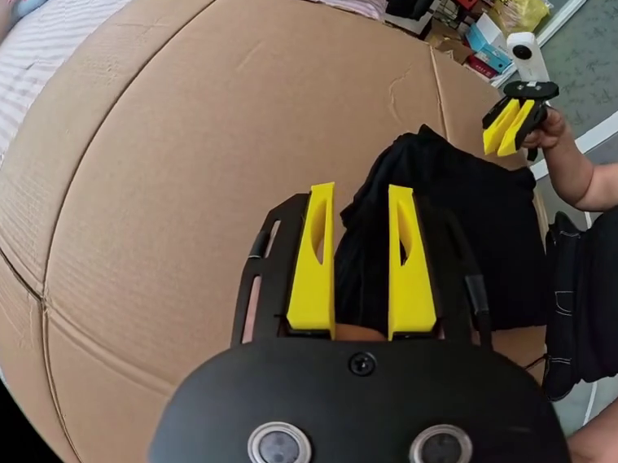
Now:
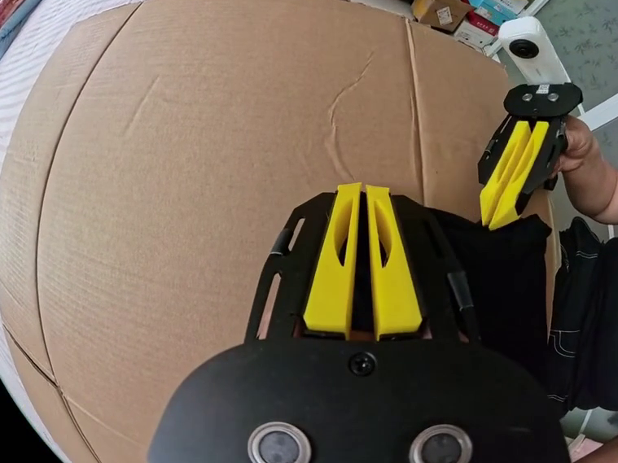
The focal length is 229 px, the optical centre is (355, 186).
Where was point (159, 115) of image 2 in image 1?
[266, 64]
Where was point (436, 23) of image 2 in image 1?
hidden
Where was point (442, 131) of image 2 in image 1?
[455, 117]
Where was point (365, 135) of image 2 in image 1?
[409, 107]
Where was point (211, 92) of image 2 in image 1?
[307, 60]
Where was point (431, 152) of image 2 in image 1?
[450, 126]
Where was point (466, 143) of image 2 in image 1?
[471, 127]
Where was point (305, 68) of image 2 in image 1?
[370, 63]
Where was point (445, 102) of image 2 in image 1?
[457, 101]
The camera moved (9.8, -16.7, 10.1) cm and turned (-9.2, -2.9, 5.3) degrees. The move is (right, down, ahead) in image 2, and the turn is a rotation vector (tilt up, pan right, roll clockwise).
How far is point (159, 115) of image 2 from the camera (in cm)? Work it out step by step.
Match in image 1: (266, 64)
Lens distortion: too large to triangulate
Estimated depth ≈ 23.2 cm
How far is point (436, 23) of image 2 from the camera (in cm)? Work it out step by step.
Match in image 1: hidden, so can't triangulate
Estimated depth ≈ 162.2 cm
